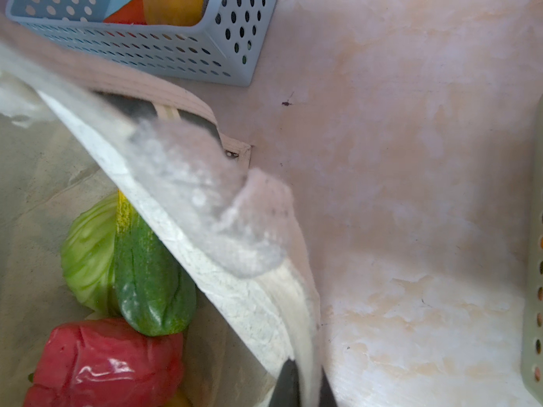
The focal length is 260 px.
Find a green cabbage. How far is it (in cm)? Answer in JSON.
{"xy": [88, 243], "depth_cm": 18.0}
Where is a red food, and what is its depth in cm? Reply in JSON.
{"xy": [109, 373], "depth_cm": 15.1}
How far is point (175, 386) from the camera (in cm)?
17.8
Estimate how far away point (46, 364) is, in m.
0.148
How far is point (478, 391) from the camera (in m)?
0.182
